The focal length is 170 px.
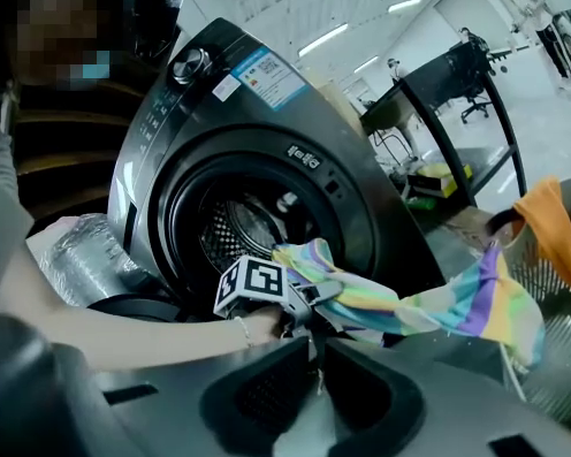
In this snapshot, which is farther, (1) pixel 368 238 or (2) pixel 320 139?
(1) pixel 368 238

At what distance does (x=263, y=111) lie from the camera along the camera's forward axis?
0.24 m

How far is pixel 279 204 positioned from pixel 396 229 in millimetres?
562

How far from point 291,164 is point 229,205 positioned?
22.52 inches

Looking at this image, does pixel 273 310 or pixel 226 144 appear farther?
pixel 226 144

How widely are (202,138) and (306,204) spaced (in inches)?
8.14

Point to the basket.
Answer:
(557,348)

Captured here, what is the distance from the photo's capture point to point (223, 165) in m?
0.29

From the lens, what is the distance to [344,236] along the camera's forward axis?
29.6cm

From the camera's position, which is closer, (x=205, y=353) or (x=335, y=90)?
(x=205, y=353)

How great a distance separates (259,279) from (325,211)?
0.16 meters

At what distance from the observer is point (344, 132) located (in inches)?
9.31

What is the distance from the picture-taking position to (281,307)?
0.21 meters

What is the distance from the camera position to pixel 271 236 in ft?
2.64

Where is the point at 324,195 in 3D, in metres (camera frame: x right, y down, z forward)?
(0.062, -0.056, 0.279)

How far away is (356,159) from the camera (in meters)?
0.25

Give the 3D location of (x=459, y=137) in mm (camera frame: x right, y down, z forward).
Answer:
(1978, -1189, 1316)

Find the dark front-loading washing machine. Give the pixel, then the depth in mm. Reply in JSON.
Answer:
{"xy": [235, 107], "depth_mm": 241}

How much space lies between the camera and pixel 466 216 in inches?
17.27
